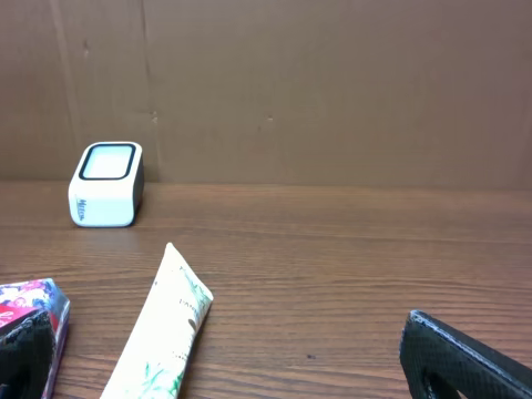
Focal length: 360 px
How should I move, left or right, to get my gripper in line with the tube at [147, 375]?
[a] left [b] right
a

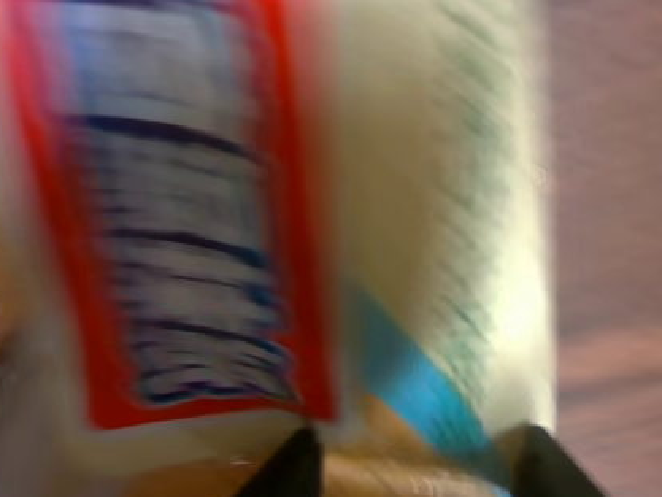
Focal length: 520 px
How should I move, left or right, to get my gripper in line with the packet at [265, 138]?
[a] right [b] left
b

